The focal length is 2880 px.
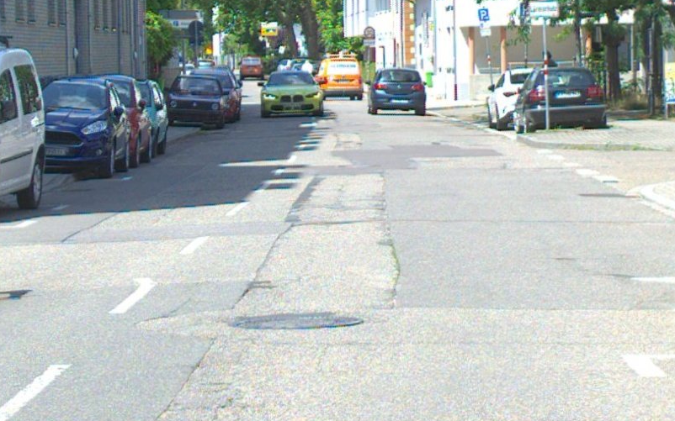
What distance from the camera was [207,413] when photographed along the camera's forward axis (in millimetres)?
12744

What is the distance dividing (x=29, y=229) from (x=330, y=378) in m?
14.9

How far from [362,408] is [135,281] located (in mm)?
8360

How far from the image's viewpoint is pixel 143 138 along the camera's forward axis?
43.1 m

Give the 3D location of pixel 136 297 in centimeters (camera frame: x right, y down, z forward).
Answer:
(-133, 58, 1914)

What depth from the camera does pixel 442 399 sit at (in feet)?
43.1

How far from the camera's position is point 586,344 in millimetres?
15751

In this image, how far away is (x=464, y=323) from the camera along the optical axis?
16.9 m

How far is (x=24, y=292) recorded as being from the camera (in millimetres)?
20342

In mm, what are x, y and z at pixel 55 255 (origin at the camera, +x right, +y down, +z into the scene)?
(-2434, 380, 24872)

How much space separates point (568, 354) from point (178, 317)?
3.19 m

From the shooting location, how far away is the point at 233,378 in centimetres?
1427

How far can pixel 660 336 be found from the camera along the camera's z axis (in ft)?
53.3

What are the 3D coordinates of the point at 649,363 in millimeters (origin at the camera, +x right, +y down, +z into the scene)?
(1584, 773, 14698)

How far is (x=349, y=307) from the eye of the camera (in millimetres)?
17993

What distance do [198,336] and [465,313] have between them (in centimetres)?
201
